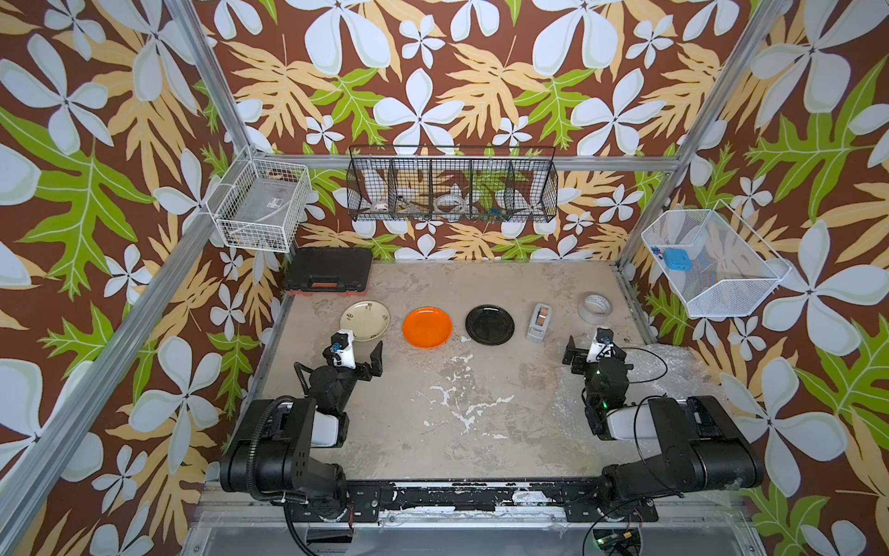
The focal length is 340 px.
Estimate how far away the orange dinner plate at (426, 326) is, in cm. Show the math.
Opposite edges: (400, 326), (453, 326)
Real span ≈ 16.4 cm
Span in the image = 453 - 400 = 53 px
Distance = focal length × real span / span in the image = 340 × 16.4 / 53 = 105.2 cm
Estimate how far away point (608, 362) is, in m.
0.72
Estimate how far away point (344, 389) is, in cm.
76.1
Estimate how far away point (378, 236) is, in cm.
119.1
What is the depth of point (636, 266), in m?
1.20
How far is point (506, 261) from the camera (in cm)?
125.8
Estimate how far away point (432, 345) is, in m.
1.00
